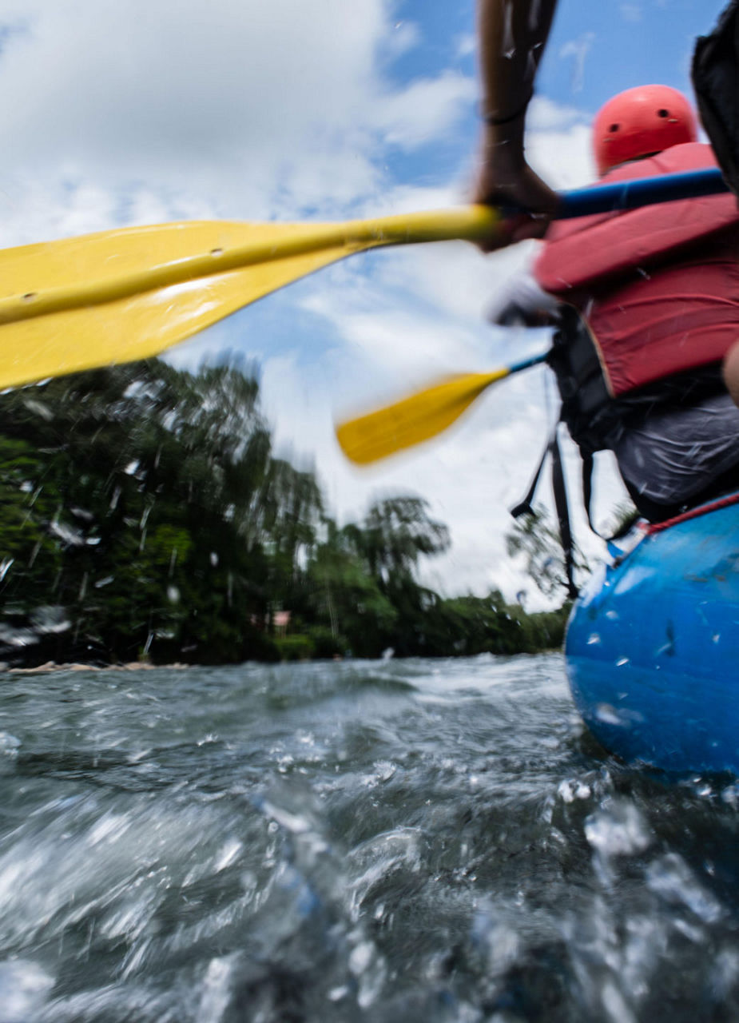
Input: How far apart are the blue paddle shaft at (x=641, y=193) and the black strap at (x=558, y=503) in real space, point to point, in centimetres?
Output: 65.5
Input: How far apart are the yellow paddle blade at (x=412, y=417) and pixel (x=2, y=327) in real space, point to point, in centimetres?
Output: 96.1
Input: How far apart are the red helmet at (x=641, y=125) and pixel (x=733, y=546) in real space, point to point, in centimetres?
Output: 91.0
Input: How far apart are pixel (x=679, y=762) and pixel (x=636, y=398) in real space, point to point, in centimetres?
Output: 60.3
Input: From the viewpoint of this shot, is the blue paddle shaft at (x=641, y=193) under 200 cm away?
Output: Yes.
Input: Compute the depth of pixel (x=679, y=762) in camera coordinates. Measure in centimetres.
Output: 106.7
